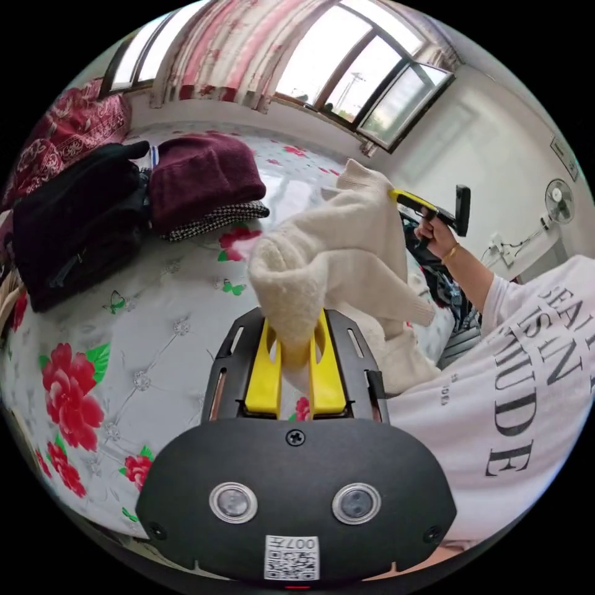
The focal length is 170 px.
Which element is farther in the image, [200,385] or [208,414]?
[200,385]

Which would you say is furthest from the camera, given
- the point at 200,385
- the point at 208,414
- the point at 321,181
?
the point at 321,181

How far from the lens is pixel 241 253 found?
387mm

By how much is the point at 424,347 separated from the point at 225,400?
2.159 ft

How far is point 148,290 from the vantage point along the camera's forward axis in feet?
0.835

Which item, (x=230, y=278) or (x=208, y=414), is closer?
(x=208, y=414)

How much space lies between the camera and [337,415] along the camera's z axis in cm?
6.1

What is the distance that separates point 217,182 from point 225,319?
0.856 feet

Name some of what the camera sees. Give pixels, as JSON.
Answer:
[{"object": "beige sweater", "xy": [347, 247]}, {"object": "floral bedsheet", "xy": [124, 347]}]

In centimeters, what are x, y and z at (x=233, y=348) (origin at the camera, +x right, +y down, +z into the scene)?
(-3.5, 2.4, 8.5)

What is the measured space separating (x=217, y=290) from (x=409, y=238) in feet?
3.767

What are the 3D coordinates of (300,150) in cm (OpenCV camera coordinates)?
(0.1, -126.7, 111.7)

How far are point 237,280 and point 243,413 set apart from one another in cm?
32.3

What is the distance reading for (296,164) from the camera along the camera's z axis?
2.869 feet

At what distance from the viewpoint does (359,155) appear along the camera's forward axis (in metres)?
1.545

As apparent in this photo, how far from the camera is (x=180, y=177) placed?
0.802 ft

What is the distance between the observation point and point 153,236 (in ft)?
0.997

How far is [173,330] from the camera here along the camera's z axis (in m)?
0.250
